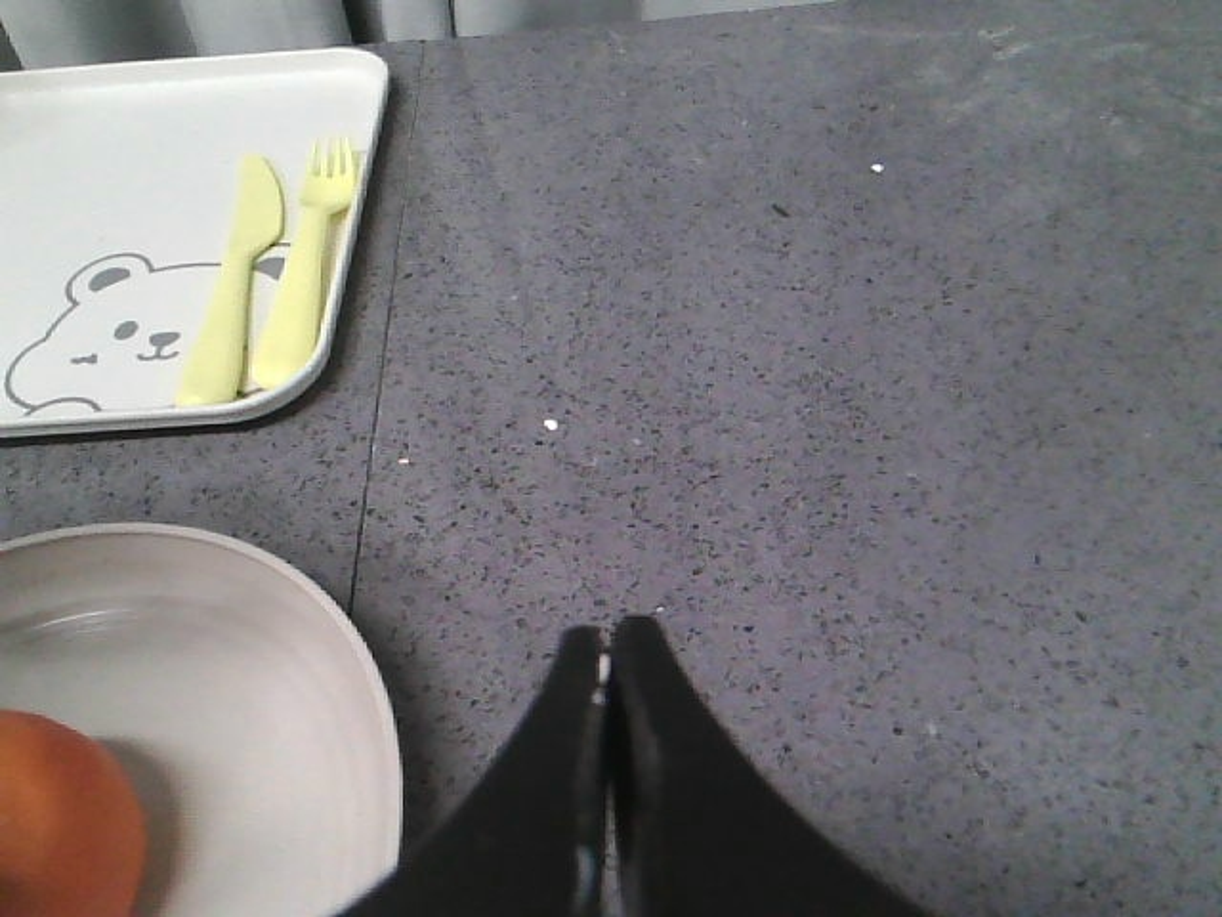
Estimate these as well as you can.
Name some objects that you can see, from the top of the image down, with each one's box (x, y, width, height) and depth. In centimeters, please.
1. white tray: [0, 48, 388, 389], 45.6 cm
2. yellow plastic fork: [250, 139, 107, 251], 36.3 cm
3. yellow plastic knife: [176, 155, 108, 252], 35.7 cm
4. beige round plate: [0, 523, 401, 394], 26.8 cm
5. orange round fruit: [0, 711, 147, 206], 21.1 cm

